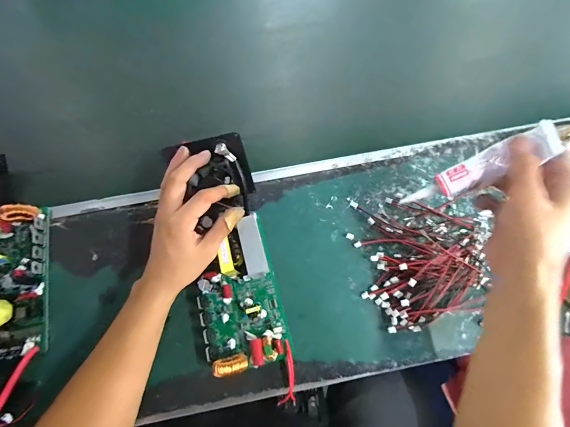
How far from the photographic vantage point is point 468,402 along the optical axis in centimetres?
28.0

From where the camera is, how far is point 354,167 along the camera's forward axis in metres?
0.446

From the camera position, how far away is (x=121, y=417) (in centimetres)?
32.5

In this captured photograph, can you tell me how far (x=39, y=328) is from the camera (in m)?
0.385

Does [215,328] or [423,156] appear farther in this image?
[423,156]

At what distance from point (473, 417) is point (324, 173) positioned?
316mm

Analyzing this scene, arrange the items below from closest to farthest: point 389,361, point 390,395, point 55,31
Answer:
point 389,361 < point 390,395 < point 55,31

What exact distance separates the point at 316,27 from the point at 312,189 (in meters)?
0.962

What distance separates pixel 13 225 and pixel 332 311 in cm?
45.1

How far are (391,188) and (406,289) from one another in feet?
0.461

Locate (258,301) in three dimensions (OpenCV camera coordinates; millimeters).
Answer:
(-33, 112, 384)

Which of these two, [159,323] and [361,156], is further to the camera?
[361,156]

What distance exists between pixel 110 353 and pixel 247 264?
17.1cm

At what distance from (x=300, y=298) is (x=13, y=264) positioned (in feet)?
1.260

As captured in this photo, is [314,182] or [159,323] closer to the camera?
[159,323]

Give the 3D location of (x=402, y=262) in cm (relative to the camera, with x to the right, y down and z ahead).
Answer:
(15.0, 6.3, 38.5)

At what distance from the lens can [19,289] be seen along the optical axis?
1.234 feet

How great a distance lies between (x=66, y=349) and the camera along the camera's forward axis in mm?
376

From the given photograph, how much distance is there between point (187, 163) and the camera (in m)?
0.344

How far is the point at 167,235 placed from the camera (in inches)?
12.63

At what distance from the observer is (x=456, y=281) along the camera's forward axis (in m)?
0.381

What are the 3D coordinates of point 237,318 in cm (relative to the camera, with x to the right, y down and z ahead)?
(-5.9, 13.2, 38.0)

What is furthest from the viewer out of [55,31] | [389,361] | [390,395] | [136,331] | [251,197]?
[55,31]
